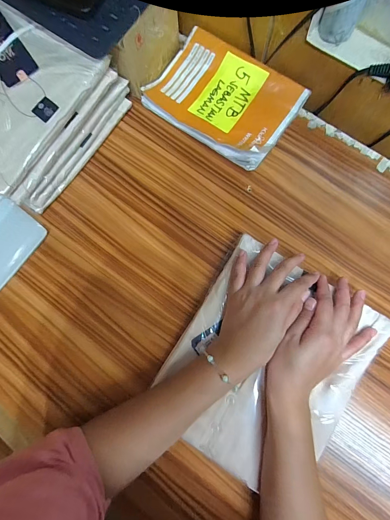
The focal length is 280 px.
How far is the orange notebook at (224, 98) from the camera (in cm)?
40.8
